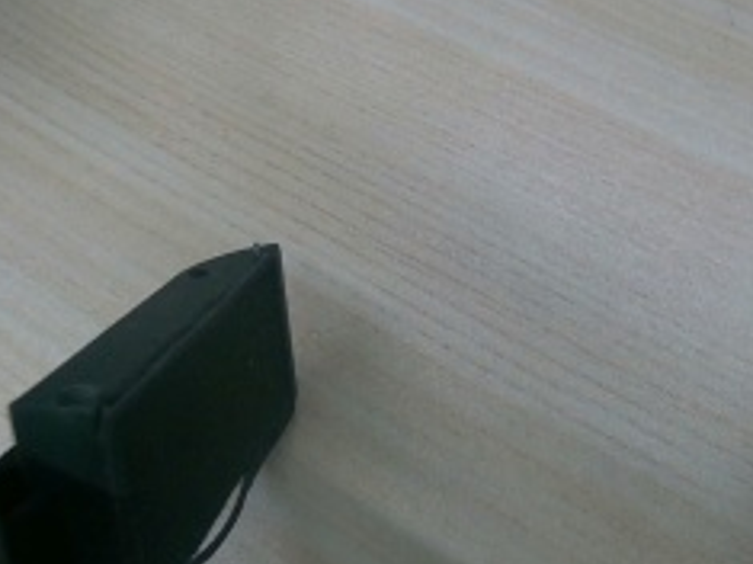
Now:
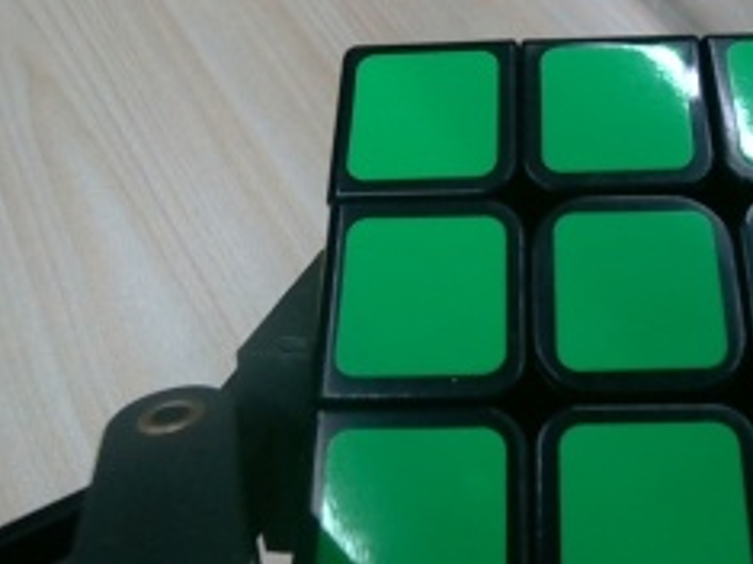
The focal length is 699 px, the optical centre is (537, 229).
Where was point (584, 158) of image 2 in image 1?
out of view
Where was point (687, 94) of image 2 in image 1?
out of view
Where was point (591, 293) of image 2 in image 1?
out of view
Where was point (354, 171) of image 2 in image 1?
moved
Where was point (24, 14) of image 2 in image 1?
out of view
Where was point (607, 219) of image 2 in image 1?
out of view
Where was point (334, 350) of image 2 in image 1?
moved
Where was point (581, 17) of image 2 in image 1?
out of view
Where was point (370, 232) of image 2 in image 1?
moved
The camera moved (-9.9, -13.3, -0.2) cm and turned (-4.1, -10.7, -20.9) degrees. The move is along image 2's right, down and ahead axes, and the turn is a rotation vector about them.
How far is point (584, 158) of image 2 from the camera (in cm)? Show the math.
Match in image 1: out of view, so can't triangulate
Depth by eye ≈ 6.3 cm
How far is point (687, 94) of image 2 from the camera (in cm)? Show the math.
Match in image 1: out of view, so can't triangulate
Depth by eye ≈ 6.5 cm
